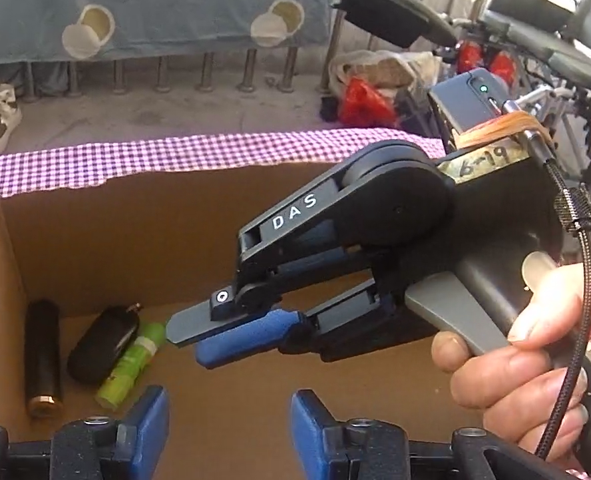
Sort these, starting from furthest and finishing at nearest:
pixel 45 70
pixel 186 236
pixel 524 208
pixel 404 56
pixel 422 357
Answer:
pixel 404 56
pixel 45 70
pixel 422 357
pixel 186 236
pixel 524 208

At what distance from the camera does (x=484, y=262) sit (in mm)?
193

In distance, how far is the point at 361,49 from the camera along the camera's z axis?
1667mm

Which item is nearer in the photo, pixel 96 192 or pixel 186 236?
pixel 96 192

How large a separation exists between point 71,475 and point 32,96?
1.568m

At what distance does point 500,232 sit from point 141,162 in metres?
0.349

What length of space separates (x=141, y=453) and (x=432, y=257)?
14.4 cm

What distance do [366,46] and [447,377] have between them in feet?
5.069

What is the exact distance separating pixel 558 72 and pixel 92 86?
1.338 m

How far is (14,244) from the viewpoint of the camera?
0.848 feet

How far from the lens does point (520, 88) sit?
59.02 inches

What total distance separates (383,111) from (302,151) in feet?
2.846

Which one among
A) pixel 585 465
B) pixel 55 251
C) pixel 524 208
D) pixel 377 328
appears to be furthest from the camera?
pixel 55 251

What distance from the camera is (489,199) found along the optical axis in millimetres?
187

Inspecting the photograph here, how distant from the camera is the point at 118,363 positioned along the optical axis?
280mm

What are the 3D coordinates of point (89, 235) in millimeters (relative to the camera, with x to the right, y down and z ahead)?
(-120, -4, 276)

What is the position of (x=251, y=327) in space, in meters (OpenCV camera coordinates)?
(-0.022, 0.044, 0.249)

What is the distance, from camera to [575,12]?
53.27 inches

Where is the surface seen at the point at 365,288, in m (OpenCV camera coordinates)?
(0.034, 0.023, 0.241)

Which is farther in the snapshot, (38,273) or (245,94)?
(245,94)

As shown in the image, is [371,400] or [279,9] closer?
[371,400]

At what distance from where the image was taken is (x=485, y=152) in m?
0.186

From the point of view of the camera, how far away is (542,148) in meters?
0.167
